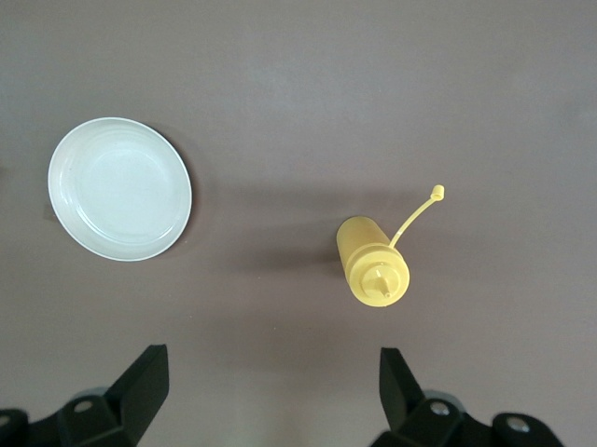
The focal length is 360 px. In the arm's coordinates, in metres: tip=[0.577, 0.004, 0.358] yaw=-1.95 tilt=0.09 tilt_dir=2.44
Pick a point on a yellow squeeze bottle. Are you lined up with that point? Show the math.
Yellow squeeze bottle: pixel (376, 270)
Going straight down, the gripper lands at: (297, 215)
Offset right in the picture ≈ 0.081 m
Offset up in the picture ≈ -0.026 m
Picture right, in the arm's axes = (cos(yaw), sin(yaw)) = (cos(-1.95), sin(-1.95)) = (-0.370, -0.929)
Picture up, in the arm's axes = (-sin(yaw), cos(yaw)) = (0.929, -0.370)
Move = offset right × picture right + offset up × picture up = 0.081 × (-0.370, -0.929) + (-0.026) × (0.929, -0.370) = (-0.054, -0.066) m
Goal = tip + move = (0.577, 0.004) + (-0.054, -0.066) = (0.523, -0.062) m
Length of the move = √((-0.054)² + (-0.066)²) = 0.085 m
Lined up (within 0.02 m)? 0.085 ≥ 0.02, so no
